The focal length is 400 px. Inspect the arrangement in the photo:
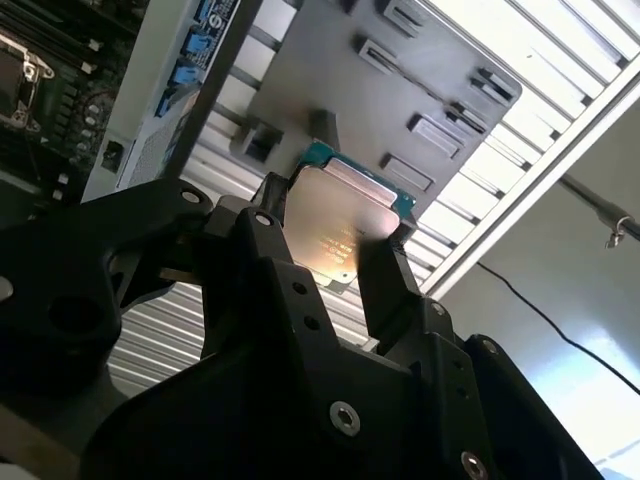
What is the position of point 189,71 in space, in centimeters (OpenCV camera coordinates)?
(-8.0, -10.3, 24.2)

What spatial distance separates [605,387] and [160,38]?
2.490m

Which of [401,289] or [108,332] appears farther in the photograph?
[401,289]

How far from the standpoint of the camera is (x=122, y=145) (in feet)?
0.755

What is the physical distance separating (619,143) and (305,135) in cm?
137.0

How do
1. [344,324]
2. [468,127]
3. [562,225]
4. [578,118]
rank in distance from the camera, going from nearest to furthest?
[468,127], [578,118], [344,324], [562,225]

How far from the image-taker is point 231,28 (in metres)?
0.334

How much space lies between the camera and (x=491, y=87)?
1.194 ft

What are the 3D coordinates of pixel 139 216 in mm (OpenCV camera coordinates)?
(-41, -5, 90)

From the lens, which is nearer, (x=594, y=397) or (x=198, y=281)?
(x=198, y=281)

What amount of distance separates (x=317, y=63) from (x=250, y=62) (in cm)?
6.2

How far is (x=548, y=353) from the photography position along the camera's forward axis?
1.835 meters

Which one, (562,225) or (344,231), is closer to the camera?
(344,231)

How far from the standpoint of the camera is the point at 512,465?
0.090m

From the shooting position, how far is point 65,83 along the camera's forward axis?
350mm

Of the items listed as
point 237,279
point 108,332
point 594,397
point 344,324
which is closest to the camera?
point 108,332

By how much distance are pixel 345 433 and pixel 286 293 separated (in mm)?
31

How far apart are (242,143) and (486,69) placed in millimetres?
237

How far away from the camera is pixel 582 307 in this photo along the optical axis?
1.683 metres

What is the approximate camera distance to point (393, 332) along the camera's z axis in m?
0.126

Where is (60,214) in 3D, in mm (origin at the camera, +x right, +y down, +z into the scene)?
(-52, -5, 78)

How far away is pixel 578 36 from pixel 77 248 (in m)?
0.447

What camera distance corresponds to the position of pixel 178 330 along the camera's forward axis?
543 mm
